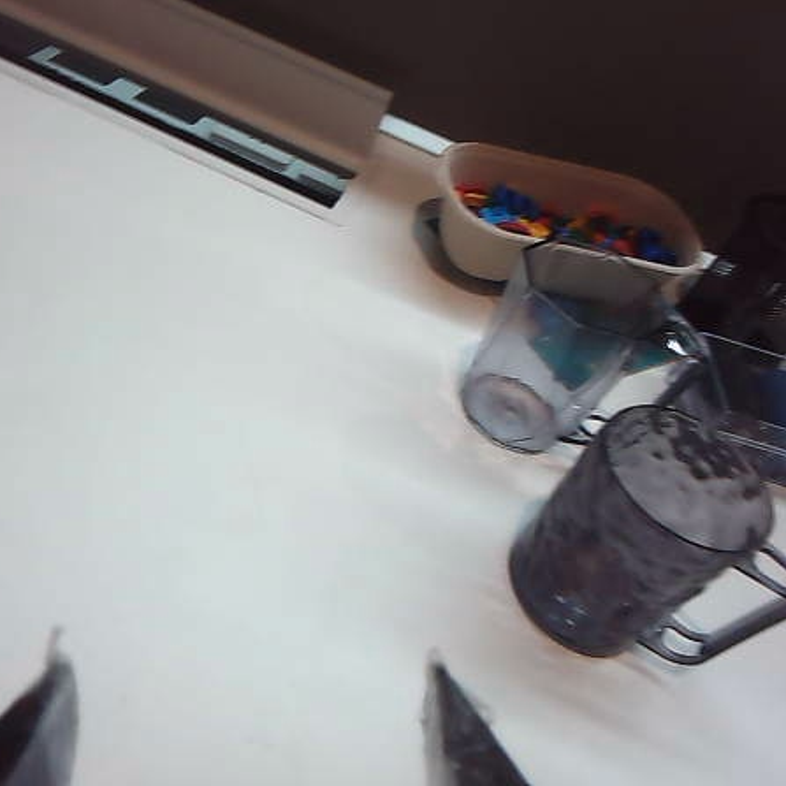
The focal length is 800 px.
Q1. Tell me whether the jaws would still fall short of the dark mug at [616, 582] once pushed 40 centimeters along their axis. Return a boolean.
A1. False

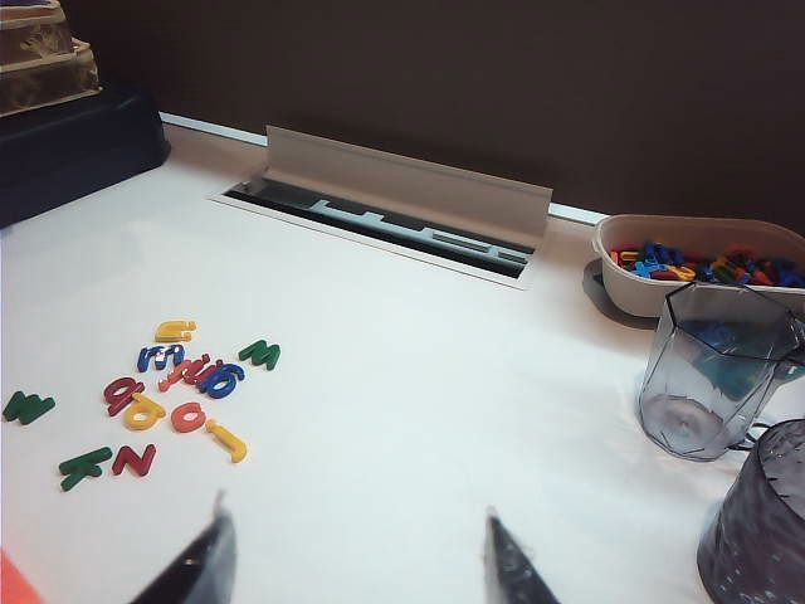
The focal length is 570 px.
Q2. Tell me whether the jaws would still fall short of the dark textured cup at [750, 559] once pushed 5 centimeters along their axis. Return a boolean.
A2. True

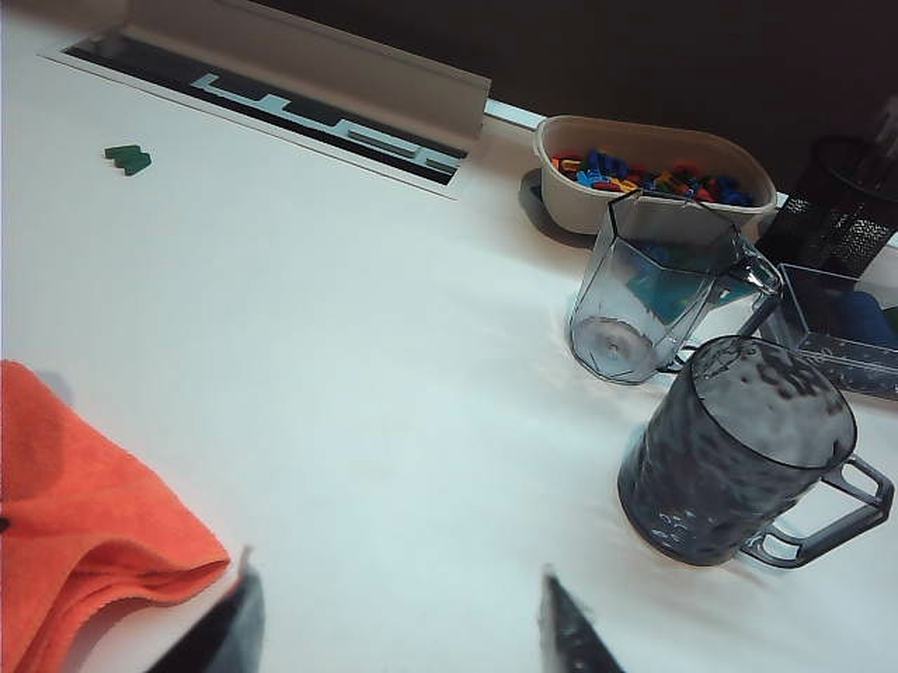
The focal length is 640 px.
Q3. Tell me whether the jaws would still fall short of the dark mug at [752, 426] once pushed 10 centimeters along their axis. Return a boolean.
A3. True

